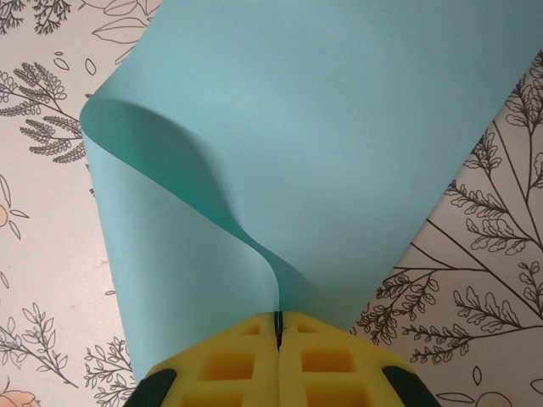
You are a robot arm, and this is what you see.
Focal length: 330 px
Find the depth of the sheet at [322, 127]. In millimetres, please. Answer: ~90 mm
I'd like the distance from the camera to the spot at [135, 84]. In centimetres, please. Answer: ~9.9 cm
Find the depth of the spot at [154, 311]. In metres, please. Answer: ~0.094 m
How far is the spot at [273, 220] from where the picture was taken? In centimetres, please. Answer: ~9.3 cm
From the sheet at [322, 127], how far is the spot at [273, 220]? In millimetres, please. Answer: ~29 mm
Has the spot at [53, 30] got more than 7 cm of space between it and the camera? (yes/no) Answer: yes
